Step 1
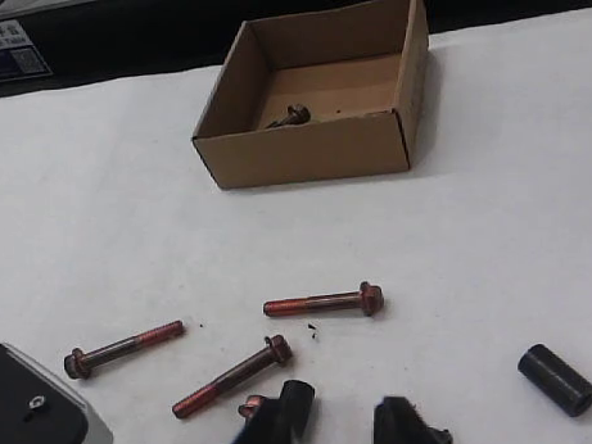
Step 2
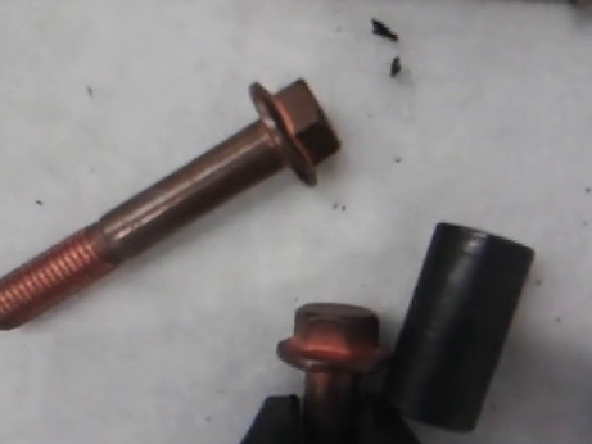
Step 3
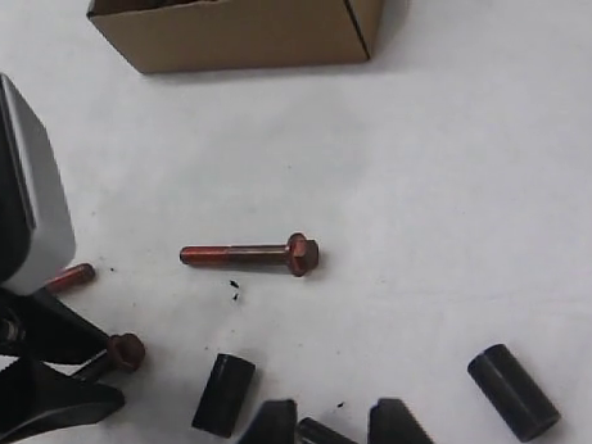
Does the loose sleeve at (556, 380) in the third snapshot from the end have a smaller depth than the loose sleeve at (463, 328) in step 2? No.
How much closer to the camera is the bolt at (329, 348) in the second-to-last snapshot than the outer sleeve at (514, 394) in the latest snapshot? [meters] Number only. 0.128
